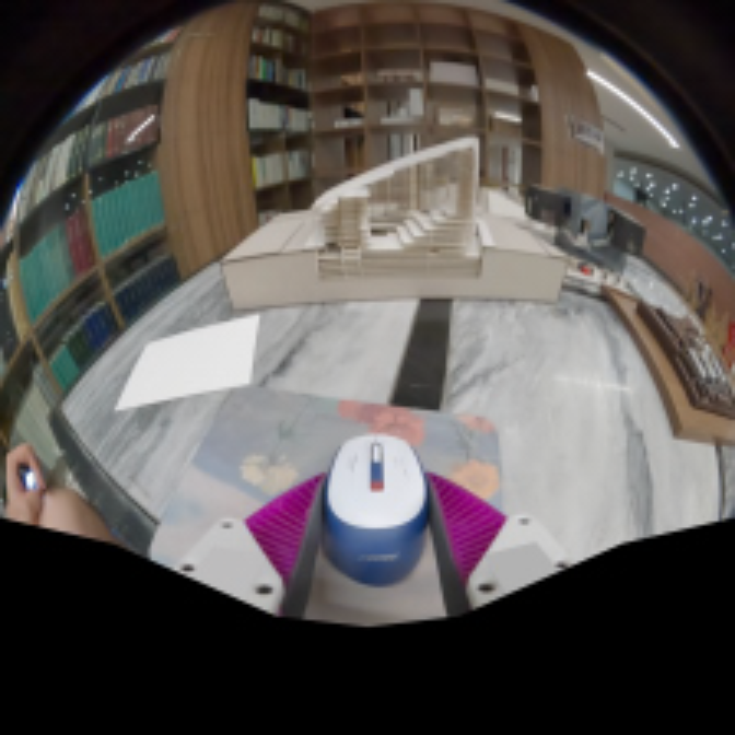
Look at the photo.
more distant: pixel 434,483 or pixel 218,369: pixel 218,369
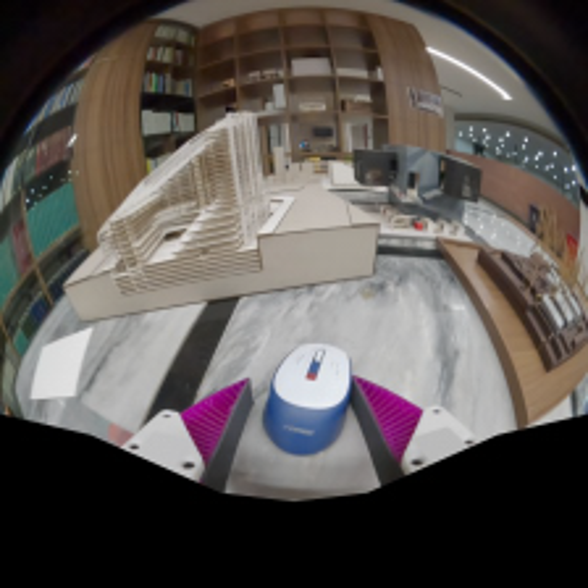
more distant: pixel 279,237 or pixel 358,108: pixel 358,108
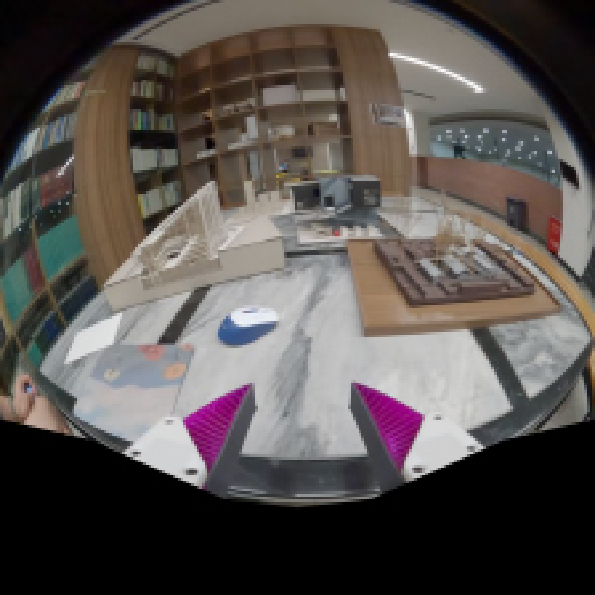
more distant: pixel 266,237 or pixel 166,179: pixel 166,179
